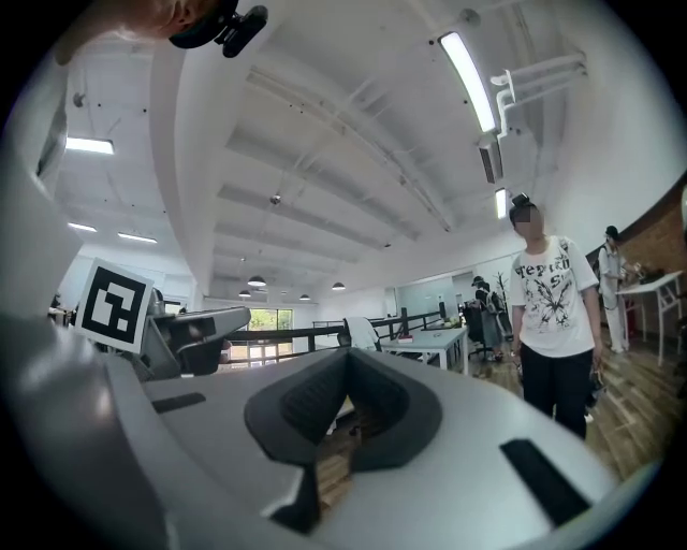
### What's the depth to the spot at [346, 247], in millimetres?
I'd estimate 5925 millimetres.

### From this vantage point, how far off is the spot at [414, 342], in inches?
I'd estimate 66.9 inches.

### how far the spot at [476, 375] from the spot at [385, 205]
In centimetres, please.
~381.6 centimetres

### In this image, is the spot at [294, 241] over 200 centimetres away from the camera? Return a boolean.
True

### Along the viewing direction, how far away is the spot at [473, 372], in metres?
1.873 metres from the camera.

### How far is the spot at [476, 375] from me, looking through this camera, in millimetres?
The depth is 1753 millimetres.

